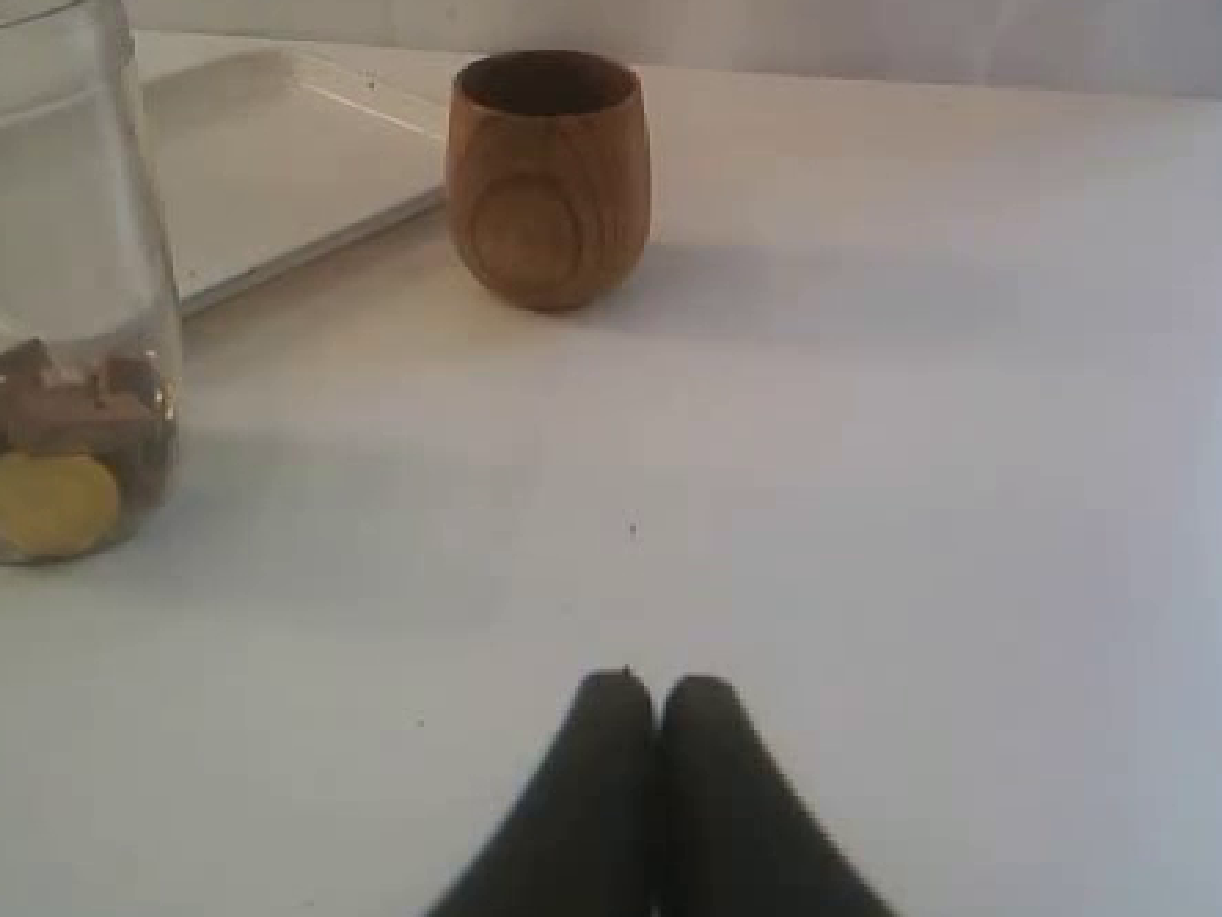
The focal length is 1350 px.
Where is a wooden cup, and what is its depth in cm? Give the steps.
Location: (549, 139)
Edges: (447, 180), (650, 180)
Size in the image = 650 - 447 = 203 px
Actual size: about 7.3 cm
Distance = focal length * actual size / size in the image = 1350 * 7.3 / 203 = 48.5 cm
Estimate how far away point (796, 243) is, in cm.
54.9
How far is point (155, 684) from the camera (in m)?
0.344
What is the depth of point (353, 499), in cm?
40.6
